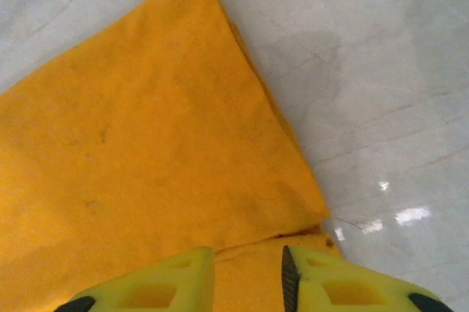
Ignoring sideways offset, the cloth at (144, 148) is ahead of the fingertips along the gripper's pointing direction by 6.5 centimetres.
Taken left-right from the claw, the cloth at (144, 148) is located 4.9 centimetres left.
